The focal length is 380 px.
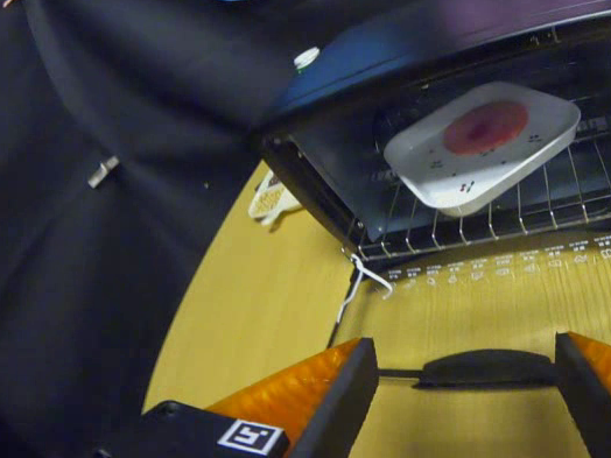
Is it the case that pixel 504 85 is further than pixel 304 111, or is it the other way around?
pixel 504 85

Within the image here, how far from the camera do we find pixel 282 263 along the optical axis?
0.494 meters

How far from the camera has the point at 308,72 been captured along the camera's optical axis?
12.23 inches

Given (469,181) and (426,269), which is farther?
(426,269)

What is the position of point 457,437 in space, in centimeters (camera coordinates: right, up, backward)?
(8.2, -16.6, -20.9)

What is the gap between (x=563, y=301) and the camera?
223 millimetres

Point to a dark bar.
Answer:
[486, 368]

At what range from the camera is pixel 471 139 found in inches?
11.26

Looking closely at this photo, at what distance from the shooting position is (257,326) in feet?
1.429

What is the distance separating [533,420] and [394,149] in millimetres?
277

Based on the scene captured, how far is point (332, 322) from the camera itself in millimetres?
363

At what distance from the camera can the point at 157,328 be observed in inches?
35.32

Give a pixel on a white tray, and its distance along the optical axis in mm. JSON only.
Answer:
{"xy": [480, 142], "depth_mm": 276}

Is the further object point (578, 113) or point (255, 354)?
point (255, 354)

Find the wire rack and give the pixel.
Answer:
[503,215]

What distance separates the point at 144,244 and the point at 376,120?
0.729 meters

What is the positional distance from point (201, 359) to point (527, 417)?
393 mm

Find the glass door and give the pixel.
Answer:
(525, 294)

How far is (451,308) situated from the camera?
11.27 inches

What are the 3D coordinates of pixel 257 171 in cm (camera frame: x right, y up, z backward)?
(-11.2, 13.8, -84.3)

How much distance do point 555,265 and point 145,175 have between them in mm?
907
